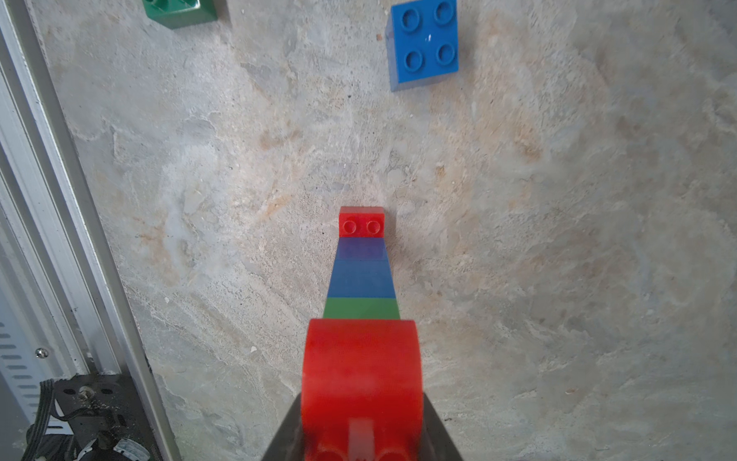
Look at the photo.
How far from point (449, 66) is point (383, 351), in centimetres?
about 13.8 cm
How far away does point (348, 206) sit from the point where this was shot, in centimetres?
about 21.1 cm
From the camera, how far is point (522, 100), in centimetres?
about 19.2 cm
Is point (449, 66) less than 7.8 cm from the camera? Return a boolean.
false
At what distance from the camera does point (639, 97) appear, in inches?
about 7.6 in
